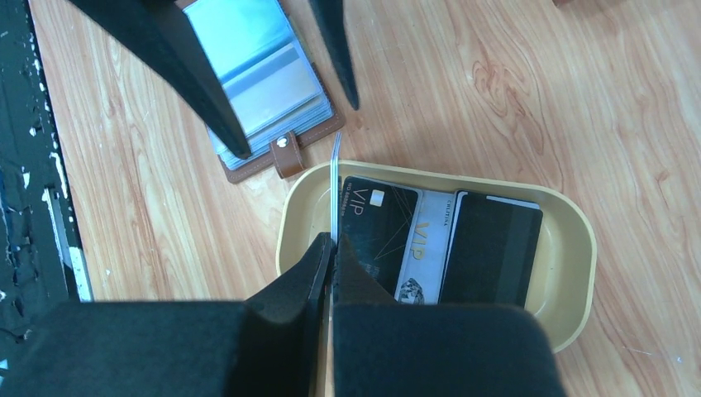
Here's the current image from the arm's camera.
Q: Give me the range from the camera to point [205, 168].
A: Approximately 11.6 inches
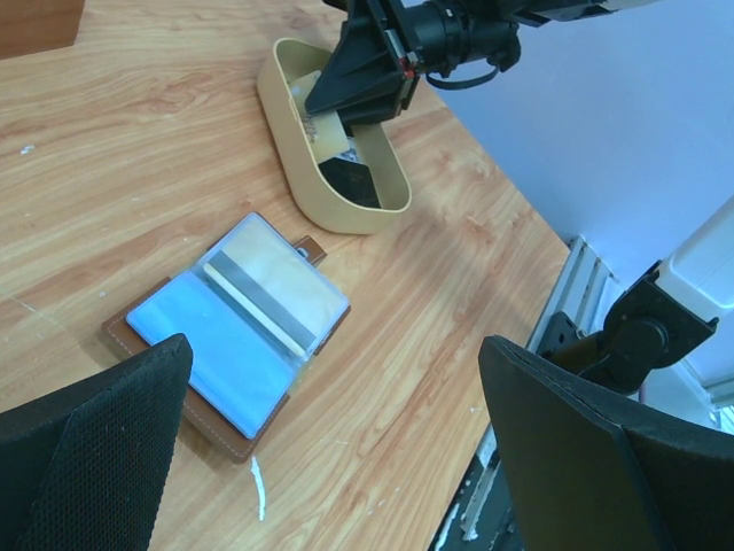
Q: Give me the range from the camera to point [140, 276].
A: Approximately 11.4 inches
